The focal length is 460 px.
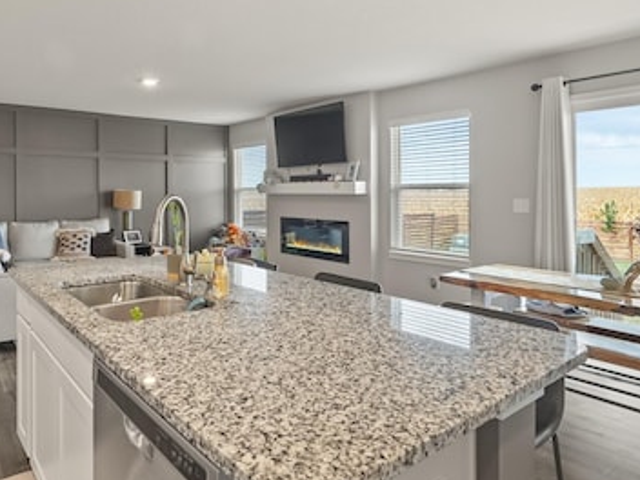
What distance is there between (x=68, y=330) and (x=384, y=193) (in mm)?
4240

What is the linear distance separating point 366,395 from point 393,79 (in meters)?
4.05

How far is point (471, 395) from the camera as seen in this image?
105 cm

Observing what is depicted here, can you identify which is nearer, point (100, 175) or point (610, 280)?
point (610, 280)

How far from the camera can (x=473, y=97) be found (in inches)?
175

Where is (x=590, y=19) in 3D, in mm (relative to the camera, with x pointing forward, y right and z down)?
(3166, 1630, -1401)

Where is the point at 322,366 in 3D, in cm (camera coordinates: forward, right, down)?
(114, -1, 29)

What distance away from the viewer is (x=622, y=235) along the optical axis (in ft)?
12.8

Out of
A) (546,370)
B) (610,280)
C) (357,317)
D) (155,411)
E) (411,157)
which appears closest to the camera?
(155,411)

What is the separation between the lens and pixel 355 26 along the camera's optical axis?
118 inches

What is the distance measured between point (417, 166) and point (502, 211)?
98cm

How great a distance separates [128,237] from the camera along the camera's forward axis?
5.99 m

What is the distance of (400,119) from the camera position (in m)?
5.00

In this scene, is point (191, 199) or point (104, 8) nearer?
point (104, 8)

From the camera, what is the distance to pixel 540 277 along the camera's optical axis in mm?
3294

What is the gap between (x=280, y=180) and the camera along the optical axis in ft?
19.9

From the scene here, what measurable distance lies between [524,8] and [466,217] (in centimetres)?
212

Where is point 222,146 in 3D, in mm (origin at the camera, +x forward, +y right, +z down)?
(7306, -1628, -1557)

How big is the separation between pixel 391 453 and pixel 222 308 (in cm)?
94

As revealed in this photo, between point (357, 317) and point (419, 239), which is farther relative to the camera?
point (419, 239)

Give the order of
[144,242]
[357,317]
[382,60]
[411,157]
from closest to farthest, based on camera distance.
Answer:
[357,317] < [382,60] < [411,157] < [144,242]

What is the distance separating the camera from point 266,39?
313 cm

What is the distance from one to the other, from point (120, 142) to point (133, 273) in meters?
4.70
